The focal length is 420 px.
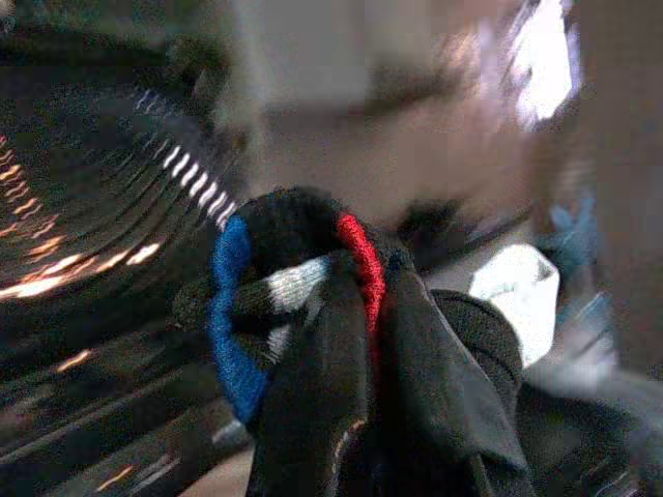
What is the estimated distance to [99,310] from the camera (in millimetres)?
394

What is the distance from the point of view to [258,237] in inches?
4.25

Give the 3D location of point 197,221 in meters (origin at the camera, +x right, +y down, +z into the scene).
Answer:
(-0.157, -0.033, 0.471)

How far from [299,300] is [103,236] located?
391 millimetres

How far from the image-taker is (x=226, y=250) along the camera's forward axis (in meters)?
0.10

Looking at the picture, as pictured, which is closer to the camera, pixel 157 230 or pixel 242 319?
pixel 242 319

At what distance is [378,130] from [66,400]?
2.340 feet

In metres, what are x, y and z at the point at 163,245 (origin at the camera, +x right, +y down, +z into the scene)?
(-0.186, -0.005, 0.448)

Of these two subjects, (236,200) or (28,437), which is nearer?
(28,437)

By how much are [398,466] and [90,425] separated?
391 mm

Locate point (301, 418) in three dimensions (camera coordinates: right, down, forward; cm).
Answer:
(-0.5, 2.3, 5.8)

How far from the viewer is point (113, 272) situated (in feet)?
1.35

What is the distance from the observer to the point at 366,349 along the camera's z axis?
6.6 cm

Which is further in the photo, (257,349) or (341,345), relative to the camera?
(257,349)

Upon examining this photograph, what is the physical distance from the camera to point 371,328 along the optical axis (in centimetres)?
7.7

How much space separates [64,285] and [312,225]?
14.80 inches

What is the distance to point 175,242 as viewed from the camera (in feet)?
1.50

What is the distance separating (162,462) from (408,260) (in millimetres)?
395

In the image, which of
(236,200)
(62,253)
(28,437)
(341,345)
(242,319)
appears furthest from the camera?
(236,200)

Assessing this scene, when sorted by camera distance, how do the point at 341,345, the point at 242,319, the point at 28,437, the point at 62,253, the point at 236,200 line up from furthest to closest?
the point at 236,200, the point at 62,253, the point at 28,437, the point at 242,319, the point at 341,345

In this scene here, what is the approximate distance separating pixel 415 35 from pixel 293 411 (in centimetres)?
91.3

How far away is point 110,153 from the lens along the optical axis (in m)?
0.44

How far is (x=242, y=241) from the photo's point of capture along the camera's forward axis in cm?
10.7
